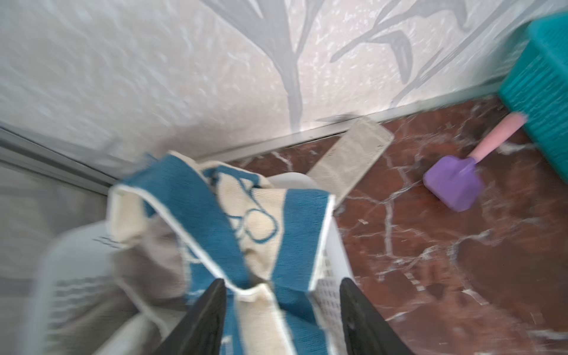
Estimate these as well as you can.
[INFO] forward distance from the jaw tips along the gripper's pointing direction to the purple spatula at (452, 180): 21.5 cm
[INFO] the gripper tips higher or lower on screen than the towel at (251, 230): lower
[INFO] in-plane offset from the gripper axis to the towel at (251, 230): left 3.6 cm, down 7.7 cm
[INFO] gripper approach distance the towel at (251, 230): 13.1 cm
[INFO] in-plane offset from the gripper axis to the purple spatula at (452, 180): right 27.3 cm, down 5.9 cm
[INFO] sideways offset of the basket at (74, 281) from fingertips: left 27.8 cm
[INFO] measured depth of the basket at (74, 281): 26.7 cm
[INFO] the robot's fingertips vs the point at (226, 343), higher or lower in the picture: higher
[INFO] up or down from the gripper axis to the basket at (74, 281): down
